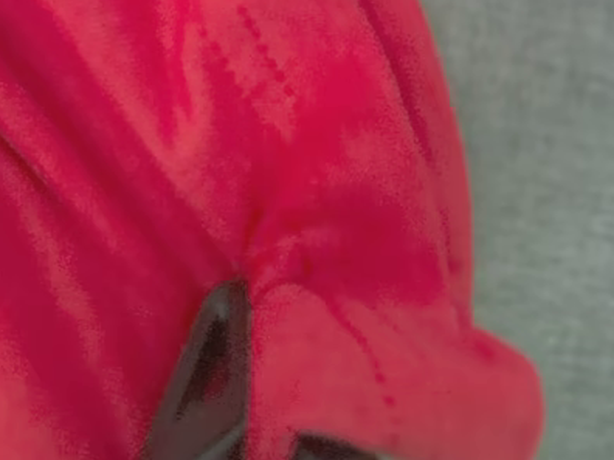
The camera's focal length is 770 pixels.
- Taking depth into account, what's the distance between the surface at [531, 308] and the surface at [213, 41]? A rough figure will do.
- About 6 cm.
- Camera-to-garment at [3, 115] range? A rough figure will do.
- Around 10 cm.
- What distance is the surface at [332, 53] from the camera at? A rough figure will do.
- That's 10 cm.
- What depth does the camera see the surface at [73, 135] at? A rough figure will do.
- 10 cm, roughly.
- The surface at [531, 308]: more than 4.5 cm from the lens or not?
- yes
